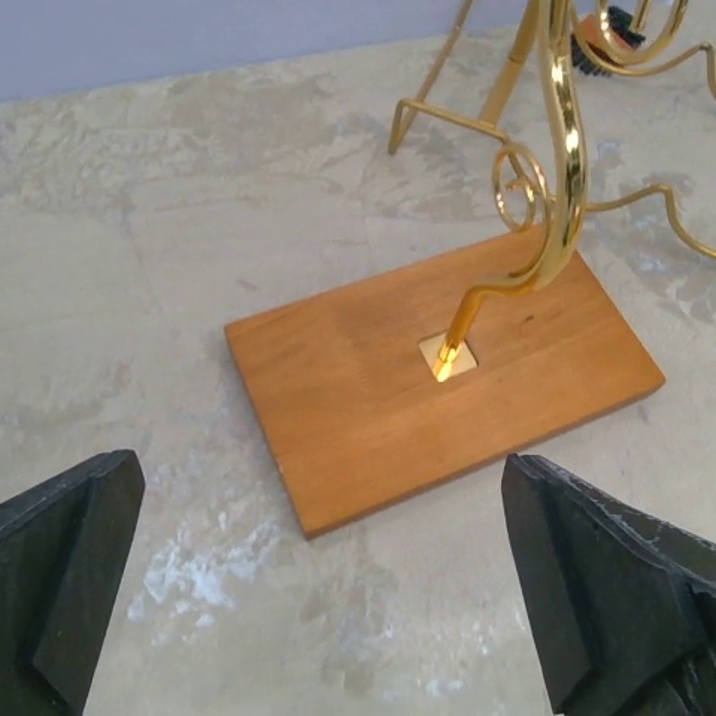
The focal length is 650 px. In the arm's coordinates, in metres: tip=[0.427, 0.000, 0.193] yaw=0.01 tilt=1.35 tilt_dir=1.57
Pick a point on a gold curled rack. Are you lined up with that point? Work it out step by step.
Gold curled rack: at (560, 208)
Spot straight below the gripper: (315, 598)
Gap right in the image: about 0.075 m
Gap up in the image: about 0.094 m
Image right, in the arm's axes = (cos(yaw), sin(yaw)) = (cos(0.01), sin(0.01)) = (1.000, 0.010)
Image up, in the arm's axes = (-sin(yaw), cos(yaw)) = (-0.010, 1.000)
Move = gap right * image right + gap up * image up = 0.075 * (1.000, 0.010) + 0.094 * (-0.010, 1.000) = (0.074, 0.095) m
Target = tip + move = (0.427, 0.000) + (0.074, 0.095) = (0.501, 0.095) m
Length of the move = sqrt(0.074^2 + 0.095^2) = 0.120 m
Lined up (within 0.02 m)? 0.120 >= 0.02, so no
